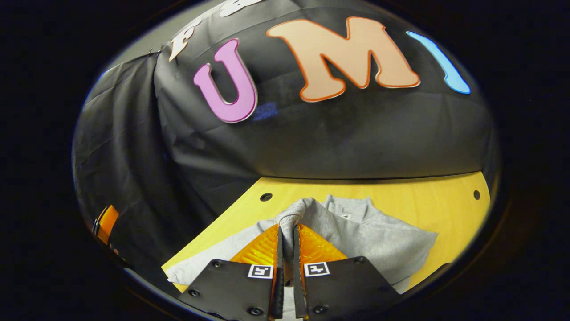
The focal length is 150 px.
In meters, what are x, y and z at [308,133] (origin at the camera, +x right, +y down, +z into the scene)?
(0.072, -0.110, 0.433)

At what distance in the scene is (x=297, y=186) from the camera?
56.3 cm

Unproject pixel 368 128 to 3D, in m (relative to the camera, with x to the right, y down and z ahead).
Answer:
(0.236, -0.117, 0.348)

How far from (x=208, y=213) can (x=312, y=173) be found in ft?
2.303

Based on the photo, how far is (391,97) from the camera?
267 mm

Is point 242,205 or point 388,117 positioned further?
point 242,205

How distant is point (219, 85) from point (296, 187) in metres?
0.535

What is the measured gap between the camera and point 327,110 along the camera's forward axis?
1.209 ft

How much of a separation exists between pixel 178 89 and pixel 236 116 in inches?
14.59

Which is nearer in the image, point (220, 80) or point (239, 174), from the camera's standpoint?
point (220, 80)

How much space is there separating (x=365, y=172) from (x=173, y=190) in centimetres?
95.3

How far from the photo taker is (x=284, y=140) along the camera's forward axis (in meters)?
0.481

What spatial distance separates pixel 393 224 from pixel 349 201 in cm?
17.0

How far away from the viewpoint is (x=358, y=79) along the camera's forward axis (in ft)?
0.918

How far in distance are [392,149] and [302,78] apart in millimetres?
353

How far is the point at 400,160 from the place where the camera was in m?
0.340

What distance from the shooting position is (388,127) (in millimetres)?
316

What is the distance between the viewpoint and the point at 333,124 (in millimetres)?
385

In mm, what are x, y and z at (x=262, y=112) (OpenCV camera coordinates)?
(-77, -193, 440)

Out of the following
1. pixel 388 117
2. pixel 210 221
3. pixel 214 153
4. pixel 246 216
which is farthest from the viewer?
pixel 210 221

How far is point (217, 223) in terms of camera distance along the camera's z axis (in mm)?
478

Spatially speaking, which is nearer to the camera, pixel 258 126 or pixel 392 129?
pixel 392 129

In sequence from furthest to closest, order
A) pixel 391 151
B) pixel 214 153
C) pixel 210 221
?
pixel 210 221
pixel 214 153
pixel 391 151
